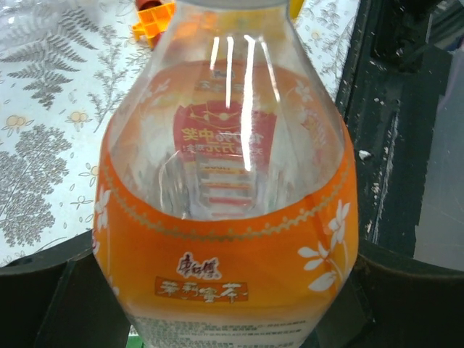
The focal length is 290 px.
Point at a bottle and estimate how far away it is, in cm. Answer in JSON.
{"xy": [225, 235], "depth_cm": 5.9}
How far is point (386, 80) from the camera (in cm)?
36.5
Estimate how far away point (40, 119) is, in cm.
28.7
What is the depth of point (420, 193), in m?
0.35
